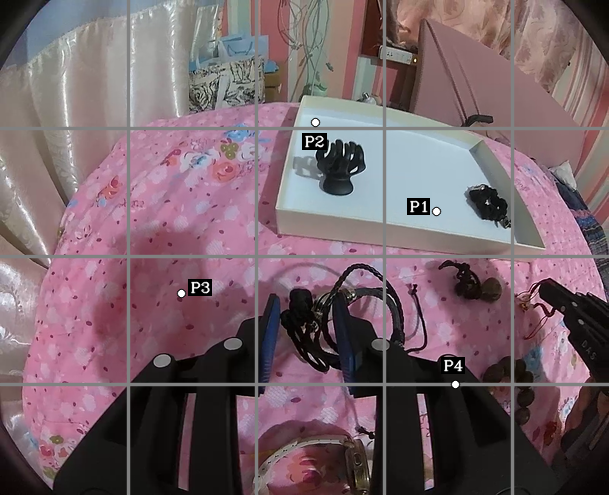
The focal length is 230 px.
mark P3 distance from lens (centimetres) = 15.8
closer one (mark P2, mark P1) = mark P1
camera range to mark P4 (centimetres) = 5.2
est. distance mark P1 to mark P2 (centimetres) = 21.0
